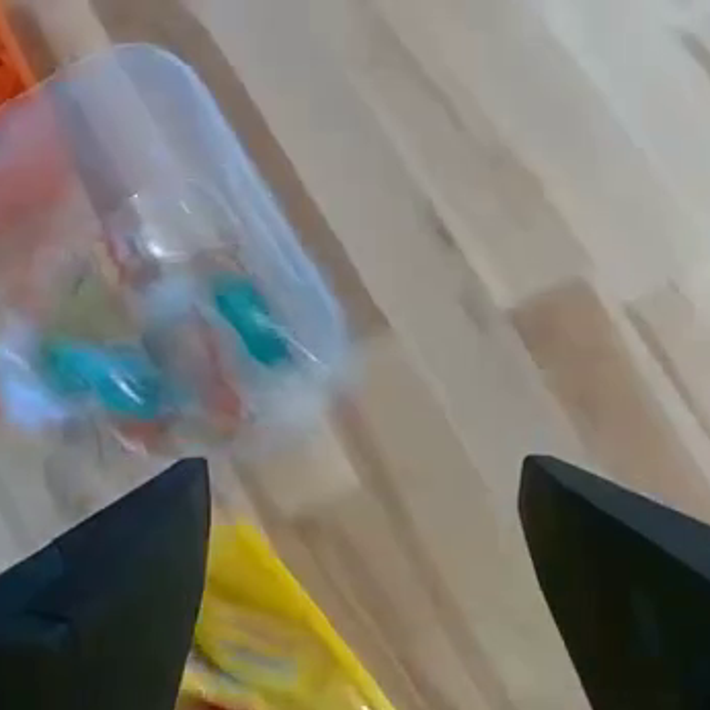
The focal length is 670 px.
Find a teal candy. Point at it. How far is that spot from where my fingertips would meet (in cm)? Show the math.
Where the fingertips would meet: at (380, 485), depth ≈ 10.9 cm
Teal candy: at (241, 300), depth ≈ 28.9 cm
Ahead = object depth - fingertip depth = 28.9 - 10.9 = 18.0 cm
Right of the fingertips ≈ -4.3 cm
Down from the fingertips ≈ -4.9 cm
Distance = sqrt(ahead^2 + right^2 + down^2) = sqrt(18.0^2 + (-4.3)^2 + (-4.9)^2) = 19.1 cm
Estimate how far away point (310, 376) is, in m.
0.28
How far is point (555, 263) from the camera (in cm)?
28.4
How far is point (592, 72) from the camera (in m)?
0.30
